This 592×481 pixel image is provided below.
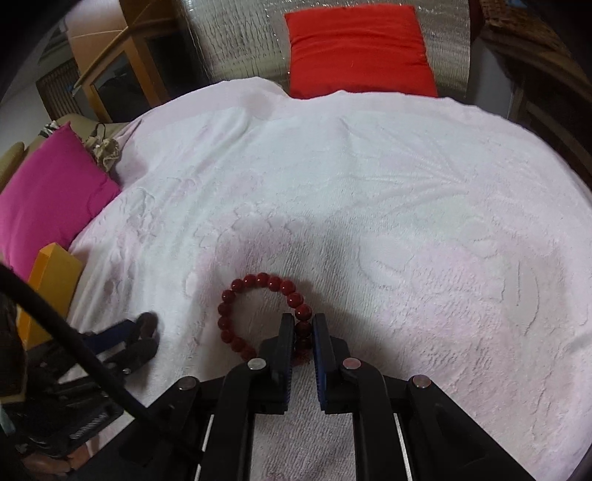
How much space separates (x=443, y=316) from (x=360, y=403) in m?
0.084

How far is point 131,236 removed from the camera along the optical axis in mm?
221

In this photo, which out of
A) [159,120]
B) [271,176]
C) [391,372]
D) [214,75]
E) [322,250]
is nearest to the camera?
[391,372]

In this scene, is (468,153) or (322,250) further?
(468,153)

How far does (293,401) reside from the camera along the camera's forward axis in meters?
0.105

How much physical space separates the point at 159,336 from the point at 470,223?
26.1 cm

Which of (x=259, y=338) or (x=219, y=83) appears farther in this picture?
(x=219, y=83)

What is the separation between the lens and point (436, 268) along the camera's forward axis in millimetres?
126

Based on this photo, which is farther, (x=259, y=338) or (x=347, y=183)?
(x=347, y=183)

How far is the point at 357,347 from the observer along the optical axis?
0.375 ft

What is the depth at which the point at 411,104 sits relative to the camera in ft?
0.965

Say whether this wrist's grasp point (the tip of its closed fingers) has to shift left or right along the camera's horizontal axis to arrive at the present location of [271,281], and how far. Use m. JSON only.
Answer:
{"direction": "left", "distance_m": 0.019}

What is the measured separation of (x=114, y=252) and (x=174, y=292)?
0.470 feet

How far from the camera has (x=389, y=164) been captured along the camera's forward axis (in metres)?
0.195

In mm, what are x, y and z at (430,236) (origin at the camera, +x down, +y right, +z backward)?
(-16, 91, -139)

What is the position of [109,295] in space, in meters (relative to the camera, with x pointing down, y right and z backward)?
(0.040, -0.211, -0.184)

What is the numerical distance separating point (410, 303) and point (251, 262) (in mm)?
108

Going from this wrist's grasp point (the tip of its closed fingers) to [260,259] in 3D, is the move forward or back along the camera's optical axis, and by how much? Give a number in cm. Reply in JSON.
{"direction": "forward", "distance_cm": 2.8}

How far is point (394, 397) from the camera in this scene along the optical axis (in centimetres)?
6.4

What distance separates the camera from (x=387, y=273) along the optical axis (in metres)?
0.132

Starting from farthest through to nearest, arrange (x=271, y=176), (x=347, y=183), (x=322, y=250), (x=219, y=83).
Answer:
(x=219, y=83), (x=271, y=176), (x=347, y=183), (x=322, y=250)

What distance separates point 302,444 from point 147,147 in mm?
582

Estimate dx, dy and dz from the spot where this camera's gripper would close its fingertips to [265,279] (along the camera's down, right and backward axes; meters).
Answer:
(-0.024, -0.023, -0.015)

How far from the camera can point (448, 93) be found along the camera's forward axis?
50.0cm

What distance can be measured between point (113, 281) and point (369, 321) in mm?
262

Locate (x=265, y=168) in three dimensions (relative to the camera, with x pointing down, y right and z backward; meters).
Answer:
(-0.101, -0.037, -0.234)

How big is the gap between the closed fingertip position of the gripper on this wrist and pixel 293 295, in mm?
16
